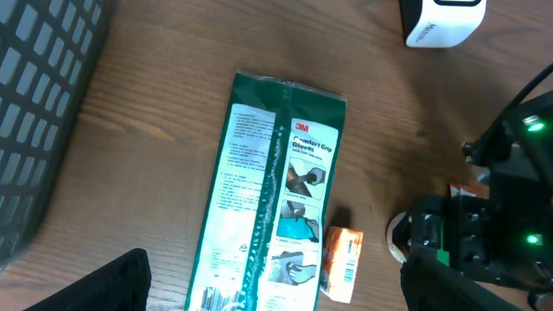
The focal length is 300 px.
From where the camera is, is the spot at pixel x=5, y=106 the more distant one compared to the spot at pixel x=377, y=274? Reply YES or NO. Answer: NO
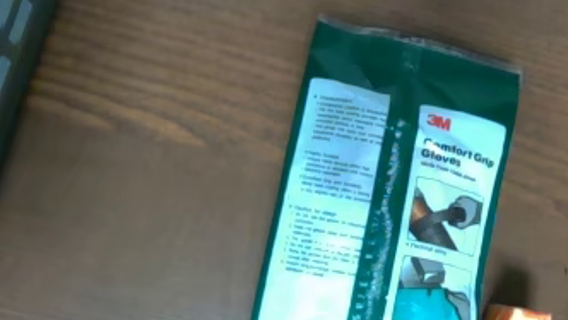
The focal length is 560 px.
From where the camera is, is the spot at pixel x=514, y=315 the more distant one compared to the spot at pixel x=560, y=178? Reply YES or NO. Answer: NO
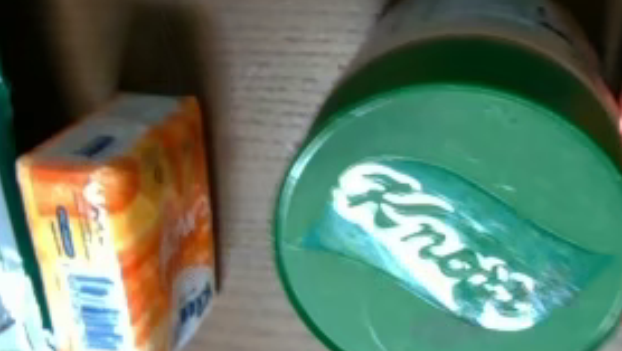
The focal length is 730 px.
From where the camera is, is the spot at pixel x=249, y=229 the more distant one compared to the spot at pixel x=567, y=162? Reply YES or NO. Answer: YES
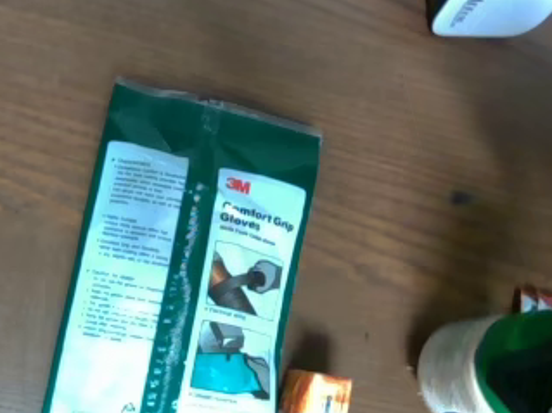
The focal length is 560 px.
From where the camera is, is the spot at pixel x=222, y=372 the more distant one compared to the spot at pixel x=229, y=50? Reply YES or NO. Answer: NO
